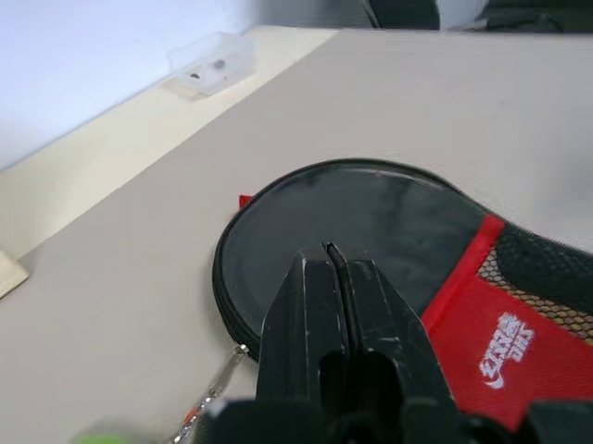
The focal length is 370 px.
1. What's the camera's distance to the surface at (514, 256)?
Around 211 mm
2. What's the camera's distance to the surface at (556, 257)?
Around 203 mm
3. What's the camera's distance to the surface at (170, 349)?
Around 232 mm
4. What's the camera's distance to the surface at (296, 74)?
Around 525 mm
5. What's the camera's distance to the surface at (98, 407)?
Around 211 mm
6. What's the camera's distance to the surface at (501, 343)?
Around 186 mm
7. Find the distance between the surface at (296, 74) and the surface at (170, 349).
Around 424 mm
